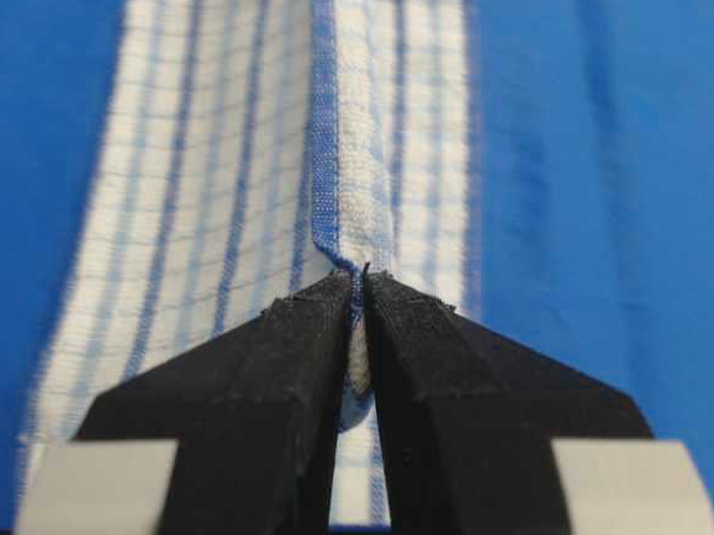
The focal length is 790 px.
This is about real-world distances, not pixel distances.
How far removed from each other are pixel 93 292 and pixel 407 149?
4.72 inches

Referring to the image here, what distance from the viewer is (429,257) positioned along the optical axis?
0.873 ft

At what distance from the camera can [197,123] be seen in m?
0.284

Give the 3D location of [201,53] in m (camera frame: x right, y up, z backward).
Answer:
(-0.059, 0.082, -0.297)

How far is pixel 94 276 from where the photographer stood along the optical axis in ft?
0.828

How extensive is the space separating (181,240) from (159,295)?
0.021 metres

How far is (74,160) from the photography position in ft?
0.901

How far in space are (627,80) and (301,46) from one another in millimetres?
125

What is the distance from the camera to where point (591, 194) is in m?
0.280

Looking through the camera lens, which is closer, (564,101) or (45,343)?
(45,343)

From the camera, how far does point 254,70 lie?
0.962ft

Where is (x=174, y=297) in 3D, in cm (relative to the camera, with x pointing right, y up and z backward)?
(-5.9, -1.0, -25.3)

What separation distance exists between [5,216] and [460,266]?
15.6cm

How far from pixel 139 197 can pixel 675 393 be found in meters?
0.187

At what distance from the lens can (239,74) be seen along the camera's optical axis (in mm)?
292

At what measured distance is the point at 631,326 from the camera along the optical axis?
25.9cm

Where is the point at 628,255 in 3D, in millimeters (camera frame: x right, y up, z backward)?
(92, 4, -270)

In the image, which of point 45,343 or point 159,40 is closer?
point 45,343

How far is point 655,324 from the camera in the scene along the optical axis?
10.21 inches

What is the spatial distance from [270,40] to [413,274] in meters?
0.110
